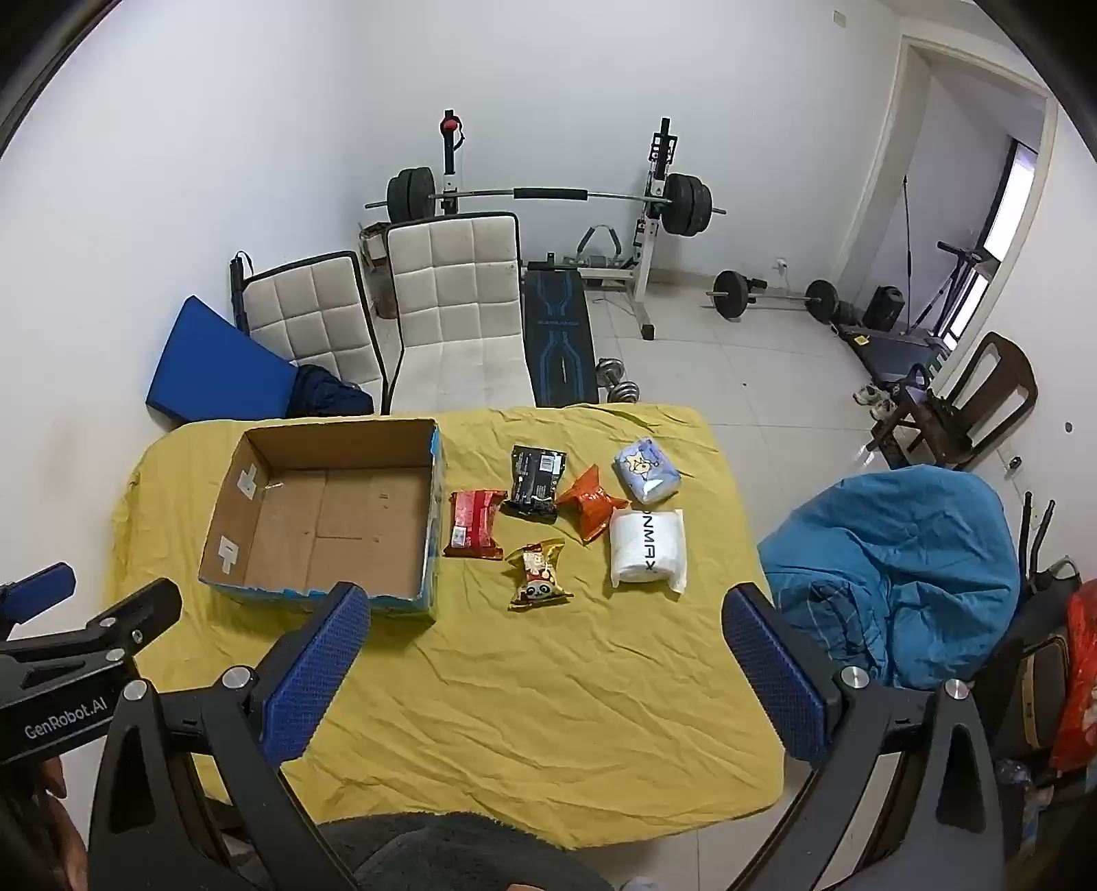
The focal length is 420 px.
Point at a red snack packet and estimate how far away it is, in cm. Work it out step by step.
Pixel: (596, 502)
Endpoints: (573, 485), (608, 524)
Size in the image = √((608 − 573)² + (524 − 485)²) = 52 px
Actual size ≈ 7.7 cm
Depth = focal length × actual size ÷ size in the image = 420 × 7.7 ÷ 52 = 62.2 cm
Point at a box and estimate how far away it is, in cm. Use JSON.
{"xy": [317, 506], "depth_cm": 60.5}
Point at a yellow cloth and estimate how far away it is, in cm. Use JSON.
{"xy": [600, 719], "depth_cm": 45.7}
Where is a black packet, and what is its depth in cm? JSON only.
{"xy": [539, 468], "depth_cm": 66.4}
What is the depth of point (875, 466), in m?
1.642
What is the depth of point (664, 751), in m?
0.429
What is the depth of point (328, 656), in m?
0.089
